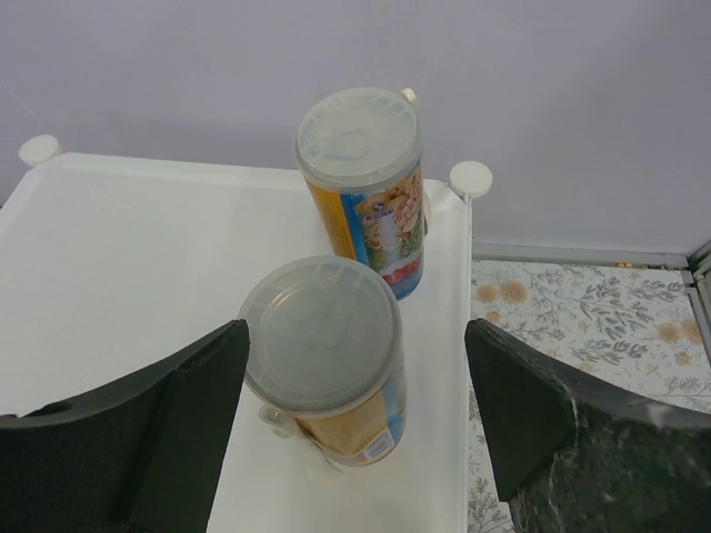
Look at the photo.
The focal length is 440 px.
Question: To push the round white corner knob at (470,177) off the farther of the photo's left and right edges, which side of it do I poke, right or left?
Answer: right

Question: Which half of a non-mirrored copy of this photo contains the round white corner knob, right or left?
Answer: right

